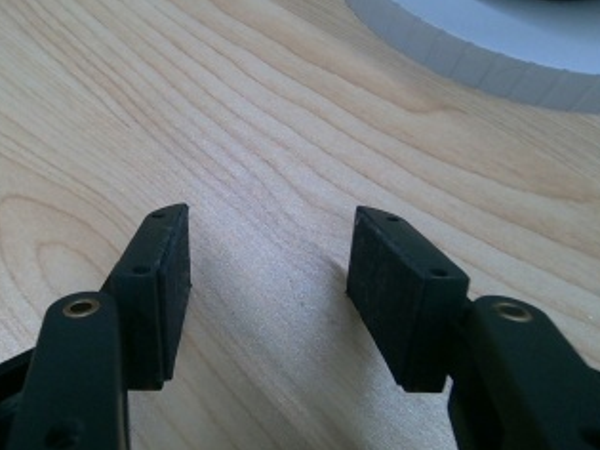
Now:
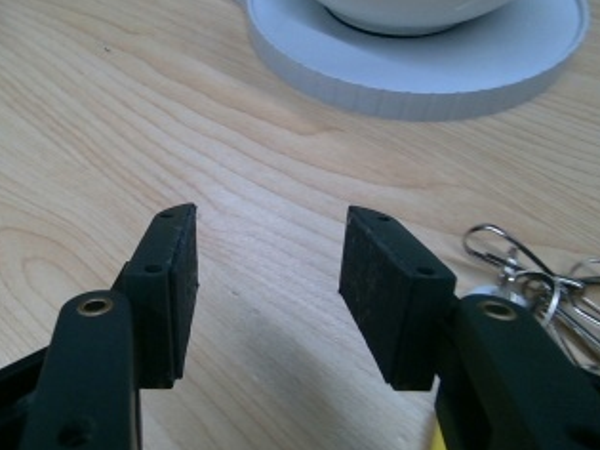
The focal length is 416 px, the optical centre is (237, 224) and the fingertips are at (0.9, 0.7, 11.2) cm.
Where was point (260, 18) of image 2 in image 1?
out of view
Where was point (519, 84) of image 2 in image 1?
out of view
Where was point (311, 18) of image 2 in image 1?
out of view
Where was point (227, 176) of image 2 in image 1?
[314, 155]
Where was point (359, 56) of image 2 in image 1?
[496, 18]
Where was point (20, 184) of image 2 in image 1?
[35, 136]
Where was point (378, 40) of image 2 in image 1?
[520, 0]
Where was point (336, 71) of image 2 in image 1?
[467, 33]
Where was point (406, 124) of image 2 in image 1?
[545, 113]
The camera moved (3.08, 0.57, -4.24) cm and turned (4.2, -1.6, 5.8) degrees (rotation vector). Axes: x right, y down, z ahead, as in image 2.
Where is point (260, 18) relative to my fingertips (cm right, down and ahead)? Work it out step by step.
Match in image 1: out of view, so can't triangulate
Depth by eye ≈ 21.5 cm
Right of the camera ≈ 1.2 cm
Down from the camera ≈ -10.8 cm
Offset = (right, down, depth) − fingertips = (1.2, -10.8, 21.5) − (0.9, 0.7, 11.2) = (0.3, -11.5, 10.3) cm
Between the fingers? no
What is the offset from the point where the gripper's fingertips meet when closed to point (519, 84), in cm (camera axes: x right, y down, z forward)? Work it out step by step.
Match in image 1: out of view, so can't triangulate
Depth by eye ≈ 17.5 cm
Right of the camera ≈ 12.0 cm
Down from the camera ≈ -6.0 cm
Offset = (right, down, depth) − fingertips = (12.0, -6.0, 17.5) − (0.9, 0.7, 11.2) = (11.1, -6.7, 6.3) cm
Between the fingers? no
